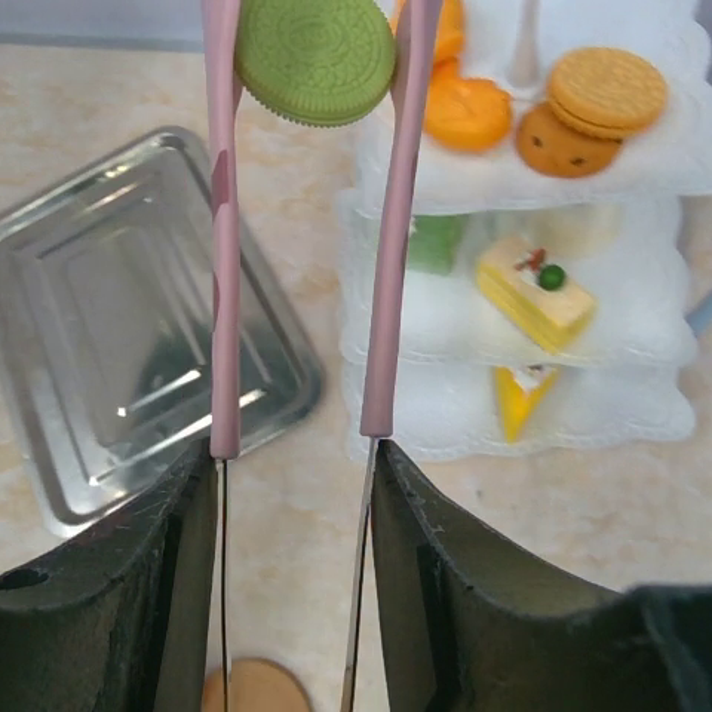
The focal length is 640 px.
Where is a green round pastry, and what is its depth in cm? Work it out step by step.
Position in the image: (316, 48)
Opposite edges: (235, 63), (395, 63)
Size in pixels = 395 - 235 = 160 px
Physical size ~ 3.8 cm
Distance = focal length * physical size / size in pixels = 640 * 3.8 / 160 = 15.2 cm
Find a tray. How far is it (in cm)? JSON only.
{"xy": [89, 260], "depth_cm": 61.9}
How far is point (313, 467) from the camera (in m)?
0.51
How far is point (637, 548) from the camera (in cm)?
44.3
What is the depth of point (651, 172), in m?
0.26
